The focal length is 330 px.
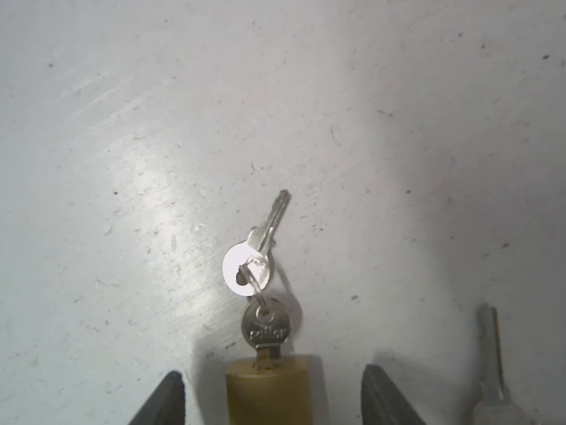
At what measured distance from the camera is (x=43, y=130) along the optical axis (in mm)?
102

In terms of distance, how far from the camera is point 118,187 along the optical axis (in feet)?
0.33

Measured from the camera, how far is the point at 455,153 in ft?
0.32

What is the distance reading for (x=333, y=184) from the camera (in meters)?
0.10

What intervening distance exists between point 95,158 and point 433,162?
104 mm

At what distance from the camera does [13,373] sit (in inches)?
4.11

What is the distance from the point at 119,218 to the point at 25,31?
0.216 ft

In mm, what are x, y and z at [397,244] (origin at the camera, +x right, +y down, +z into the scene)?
(33, 9, 98)

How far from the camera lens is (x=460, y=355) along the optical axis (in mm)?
98

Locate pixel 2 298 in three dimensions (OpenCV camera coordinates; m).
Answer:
(-0.094, 0.027, 0.104)

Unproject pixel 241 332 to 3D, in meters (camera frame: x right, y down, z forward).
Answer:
(-0.013, 0.035, 0.101)

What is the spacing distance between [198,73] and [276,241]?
5.5 cm

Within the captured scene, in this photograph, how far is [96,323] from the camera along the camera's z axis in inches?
4.05

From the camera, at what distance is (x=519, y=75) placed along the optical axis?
96 millimetres

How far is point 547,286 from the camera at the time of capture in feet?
0.32

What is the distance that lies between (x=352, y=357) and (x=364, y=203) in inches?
1.70

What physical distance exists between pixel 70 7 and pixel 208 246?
86mm

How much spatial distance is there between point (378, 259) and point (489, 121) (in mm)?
48
